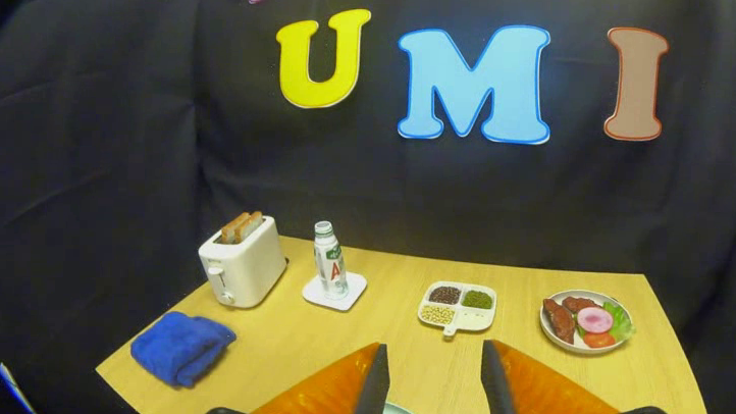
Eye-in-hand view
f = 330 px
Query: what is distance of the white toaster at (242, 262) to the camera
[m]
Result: 0.684 meters.
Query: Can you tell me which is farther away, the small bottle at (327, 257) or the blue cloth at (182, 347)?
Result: The small bottle.
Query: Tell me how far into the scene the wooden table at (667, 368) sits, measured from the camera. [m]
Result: 0.337 meters.
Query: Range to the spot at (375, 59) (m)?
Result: 0.776 meters.
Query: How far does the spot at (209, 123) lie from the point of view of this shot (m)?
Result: 1.134 meters.
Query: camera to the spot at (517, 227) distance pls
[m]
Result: 0.755 meters.
